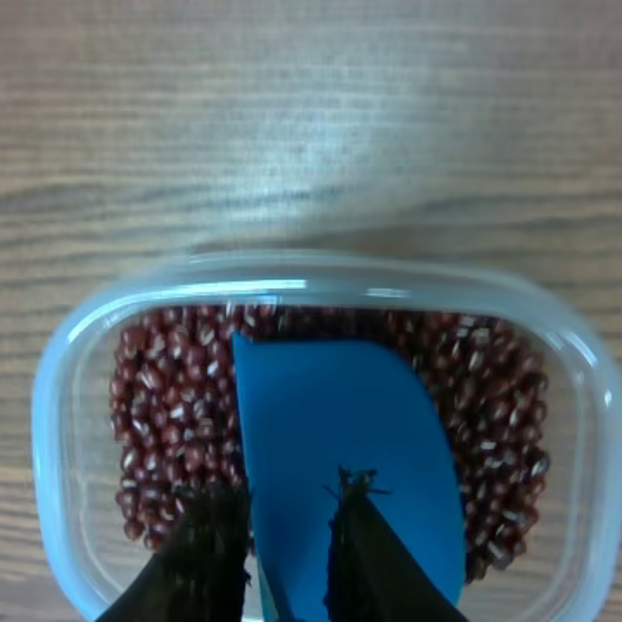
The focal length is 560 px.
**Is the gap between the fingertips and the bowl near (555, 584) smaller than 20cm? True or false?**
true

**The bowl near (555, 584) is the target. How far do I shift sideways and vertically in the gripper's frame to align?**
7.4cm right / 6.6cm down

